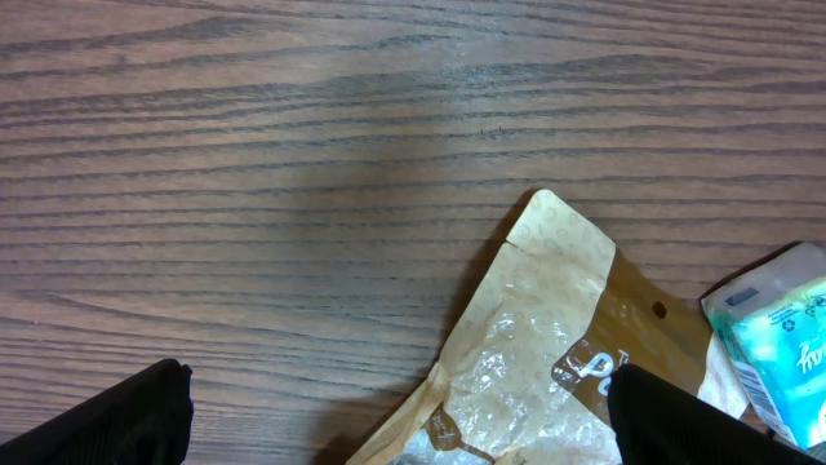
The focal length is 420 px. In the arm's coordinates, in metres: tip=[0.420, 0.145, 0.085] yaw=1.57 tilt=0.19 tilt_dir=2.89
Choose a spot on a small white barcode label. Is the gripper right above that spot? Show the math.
Small white barcode label: pixel (750, 376)
Going straight down, the gripper lands at: (400, 260)
Error right in the picture ≈ 0.152 m
Error up in the picture ≈ -0.047 m
Picture right, in the arm's axes = (cos(yaw), sin(yaw)) = (cos(1.57), sin(1.57)) = (0.001, 1.000)
Picture up, in the arm's axes = (-sin(yaw), cos(yaw)) = (-1.000, 0.001)
Move = error right × picture right + error up × picture up = 0.152 × (0.001, 1.000) + (-0.047) × (-1.000, 0.001) = (0.047, 0.152) m
New position = tip + move = (0.420, 0.145) + (0.047, 0.152) = (0.467, 0.297) m
Length of the move = √(0.047² + 0.152²) = 0.159 m
Lined up (within 0.02 m)? 0.159 ≥ 0.02, so no
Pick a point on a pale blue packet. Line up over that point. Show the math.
Pale blue packet: pixel (764, 309)
Going straight down, the gripper lands at: (400, 260)
Error right in the picture ≈ 0.144 m
Error up in the picture ≈ -0.012 m
Picture right, in the arm's axes = (cos(yaw), sin(yaw)) = (cos(1.57), sin(1.57)) = (0.001, 1.000)
Picture up, in the arm's axes = (-sin(yaw), cos(yaw)) = (-1.000, 0.001)
Move = error right × picture right + error up × picture up = 0.144 × (0.001, 1.000) + (-0.012) × (-1.000, 0.001) = (0.012, 0.144) m
New position = tip + move = (0.420, 0.145) + (0.012, 0.144) = (0.432, 0.289) m
Length of the move = √(0.012² + 0.144²) = 0.144 m
Lined up before the move (within 0.02 m)? 0.144 ≥ 0.02, so no
